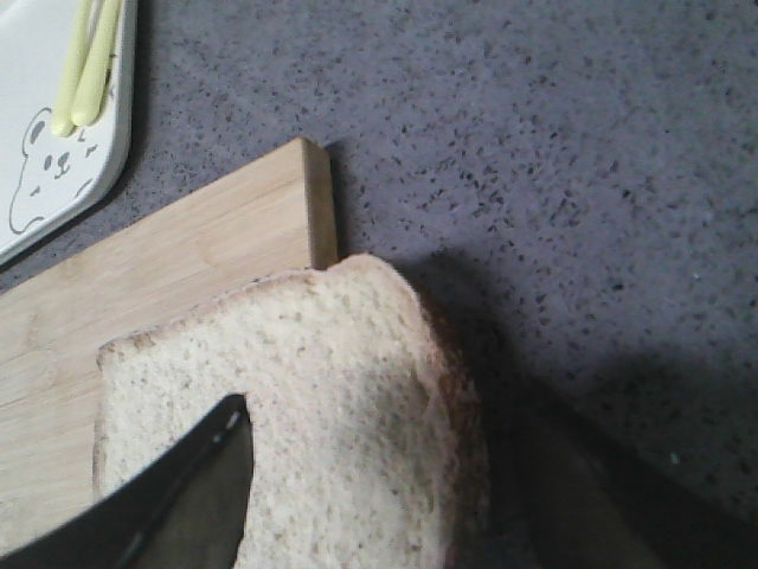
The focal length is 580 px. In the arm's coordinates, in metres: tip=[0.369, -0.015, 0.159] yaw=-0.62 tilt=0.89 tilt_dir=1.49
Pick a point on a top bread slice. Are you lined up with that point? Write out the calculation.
Top bread slice: at (370, 477)
Where the gripper would land, going straight down: (449, 440)
Error right in the image ≈ -0.022 m
Error up in the image ≈ -0.007 m
Image right, in the arm's axes = (cos(yaw), sin(yaw)) = (cos(-0.62), sin(-0.62)) = (0.814, -0.581)
Image up, in the arm's axes = (-sin(yaw), cos(yaw)) = (0.581, 0.814)
Move = error right · image right + error up · image up = -0.022 · (0.814, -0.581) + (-0.007) · (0.581, 0.814) = (-0.022, 0.007) m
New position = tip + move = (0.369, -0.015) + (-0.022, 0.007) = (0.347, -0.008) m
Length of the move = √((-0.022)² + 0.007²) = 0.023 m
Lined up (within 0.02 m)? 0.023 ≥ 0.02, so no
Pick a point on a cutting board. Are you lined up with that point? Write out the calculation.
Cutting board: at (262, 222)
Where the gripper would land, going straight down: (449, 440)
Error right in the image ≈ -0.079 m
Error up in the image ≈ 0.085 m
Image right, in the arm's axes = (cos(yaw), sin(yaw)) = (cos(-0.62), sin(-0.62)) = (0.814, -0.581)
Image up, in the arm's axes = (-sin(yaw), cos(yaw)) = (0.581, 0.814)
Move = error right · image right + error up · image up = -0.079 · (0.814, -0.581) + 0.085 · (0.581, 0.814) = (-0.015, 0.115) m
New position = tip + move = (0.369, -0.015) + (-0.015, 0.115) = (0.354, 0.100) m
Length of the move = √((-0.015)² + 0.115²) = 0.116 m
Lined up (within 0.02 m)? 0.116 ≥ 0.02, so no
